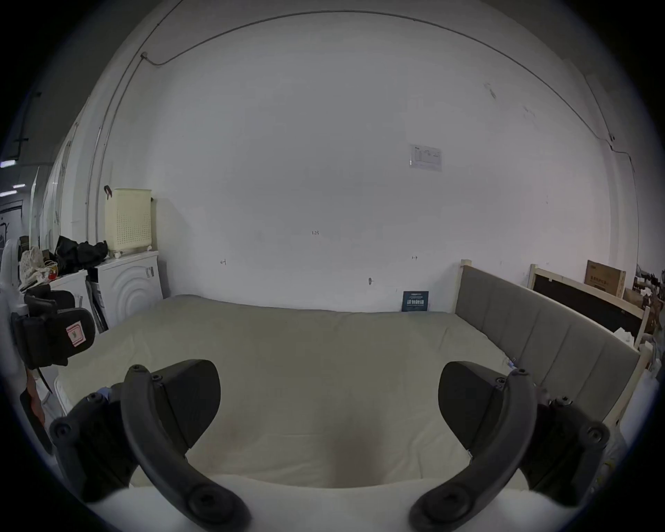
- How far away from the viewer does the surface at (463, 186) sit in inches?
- ~40.5in
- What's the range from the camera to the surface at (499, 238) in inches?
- ~42.2in
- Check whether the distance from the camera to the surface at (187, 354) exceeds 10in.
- Yes
